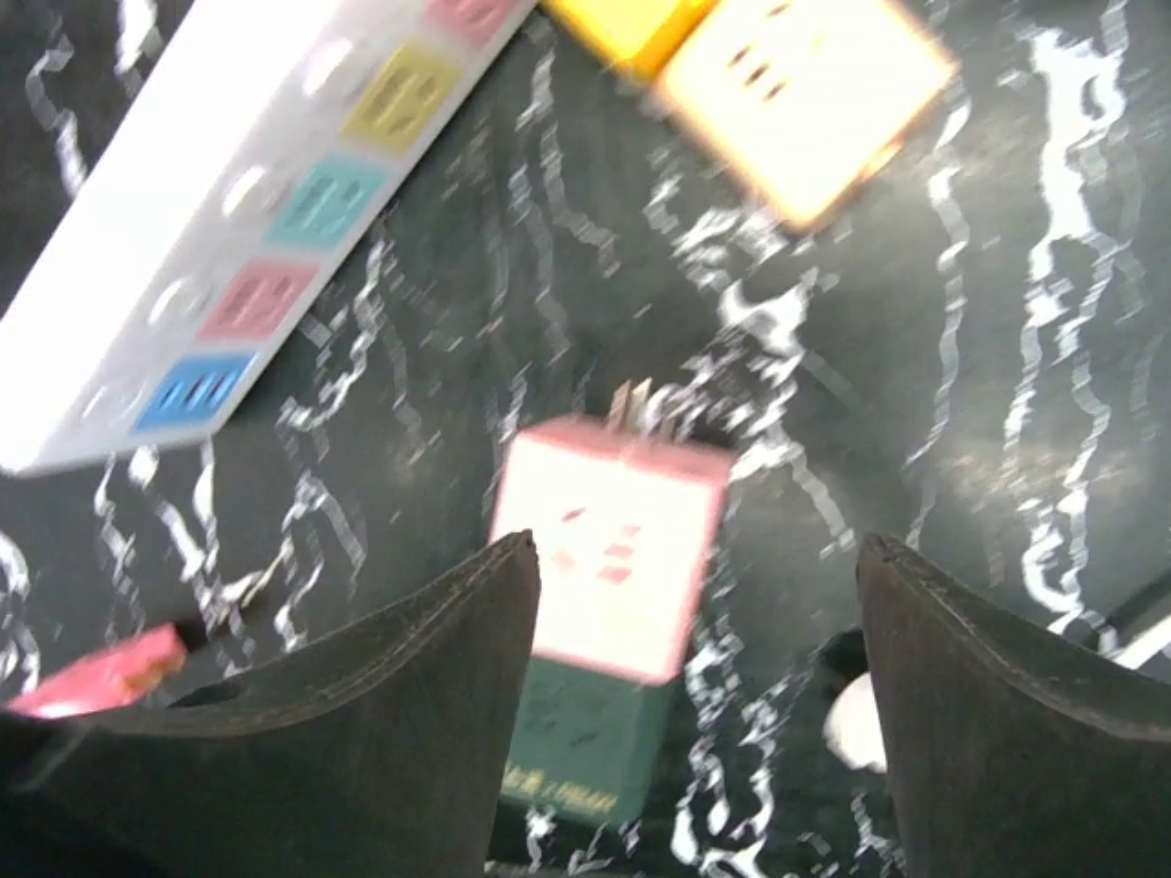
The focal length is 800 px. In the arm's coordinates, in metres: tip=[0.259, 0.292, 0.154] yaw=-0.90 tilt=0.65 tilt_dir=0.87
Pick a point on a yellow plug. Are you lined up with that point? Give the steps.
Yellow plug: at (626, 44)
Spot straight below the gripper: (753, 409)
Gap right in the image ≈ -0.029 m
Gap up in the image ≈ 0.106 m
Image right, in the arm's axes = (cos(yaw), sin(yaw)) = (cos(-0.90), sin(-0.90)) = (0.622, -0.783)
Image up, in the arm's axes = (-sin(yaw), cos(yaw)) = (0.783, 0.622)
Move = gap right * image right + gap up * image up = -0.029 * (0.622, -0.783) + 0.106 * (0.783, 0.622) = (0.065, 0.089) m
New position = tip + move = (0.259, 0.292) + (0.065, 0.089) = (0.324, 0.381) m
Length of the move = sqrt(0.065^2 + 0.089^2) = 0.110 m
Lined up (within 0.02 m)? 0.110 >= 0.02, so no
